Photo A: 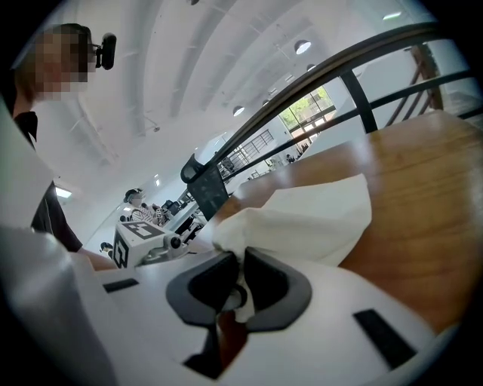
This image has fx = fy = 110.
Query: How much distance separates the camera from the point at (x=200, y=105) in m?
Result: approx. 3.83 m
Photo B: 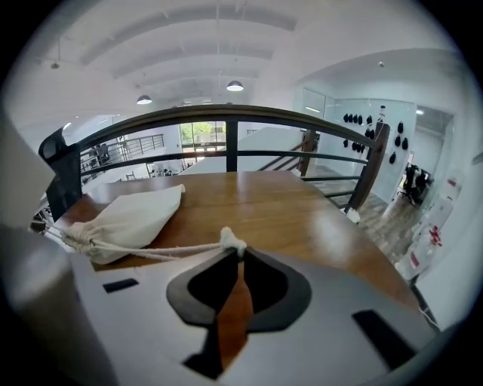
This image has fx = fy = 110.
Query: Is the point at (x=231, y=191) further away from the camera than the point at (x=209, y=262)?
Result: yes
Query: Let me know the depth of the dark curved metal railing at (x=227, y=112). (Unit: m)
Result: approx. 0.46 m
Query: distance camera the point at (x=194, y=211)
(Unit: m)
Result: approx. 0.24 m
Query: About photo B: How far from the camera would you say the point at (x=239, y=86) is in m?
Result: approx. 2.63 m
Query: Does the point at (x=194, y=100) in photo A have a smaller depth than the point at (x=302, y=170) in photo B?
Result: no
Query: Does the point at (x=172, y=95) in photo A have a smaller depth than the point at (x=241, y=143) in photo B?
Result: no
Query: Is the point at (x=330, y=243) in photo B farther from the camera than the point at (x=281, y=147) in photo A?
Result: no
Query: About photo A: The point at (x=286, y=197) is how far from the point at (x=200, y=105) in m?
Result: approx. 5.22 m
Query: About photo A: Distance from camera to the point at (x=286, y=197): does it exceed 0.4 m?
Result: no
